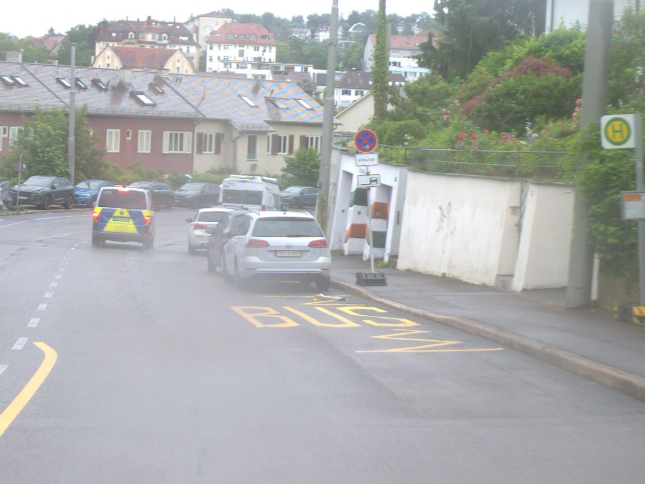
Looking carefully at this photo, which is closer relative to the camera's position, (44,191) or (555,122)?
(555,122)

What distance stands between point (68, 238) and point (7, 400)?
3471cm

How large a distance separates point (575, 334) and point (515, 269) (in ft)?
32.3

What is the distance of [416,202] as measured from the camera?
119 ft

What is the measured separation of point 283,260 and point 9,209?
4272 cm

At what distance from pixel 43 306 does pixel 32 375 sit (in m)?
9.12

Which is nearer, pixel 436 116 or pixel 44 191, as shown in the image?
pixel 436 116

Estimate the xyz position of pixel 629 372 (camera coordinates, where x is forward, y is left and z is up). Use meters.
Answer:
(13.20, -2.68, -1.13)

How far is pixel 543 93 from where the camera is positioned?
33865 millimetres

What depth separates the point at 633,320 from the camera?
18428 mm

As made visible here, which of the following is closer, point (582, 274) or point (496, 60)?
point (582, 274)

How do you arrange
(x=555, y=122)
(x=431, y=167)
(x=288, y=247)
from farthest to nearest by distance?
(x=431, y=167) → (x=555, y=122) → (x=288, y=247)

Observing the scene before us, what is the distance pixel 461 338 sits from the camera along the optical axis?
700 inches

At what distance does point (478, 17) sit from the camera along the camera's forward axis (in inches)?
2392

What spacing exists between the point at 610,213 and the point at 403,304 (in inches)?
171

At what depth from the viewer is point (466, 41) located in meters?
61.7

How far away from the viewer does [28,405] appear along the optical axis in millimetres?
12059

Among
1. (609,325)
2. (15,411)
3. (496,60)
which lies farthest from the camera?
(496,60)

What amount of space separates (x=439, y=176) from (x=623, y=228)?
12812mm

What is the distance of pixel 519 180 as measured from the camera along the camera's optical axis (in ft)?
88.3

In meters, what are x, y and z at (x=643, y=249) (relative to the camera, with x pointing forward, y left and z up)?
(19.67, -4.18, -0.09)

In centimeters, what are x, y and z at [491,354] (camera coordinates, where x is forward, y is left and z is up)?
(1623, -181, -120)

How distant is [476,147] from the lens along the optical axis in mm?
30207
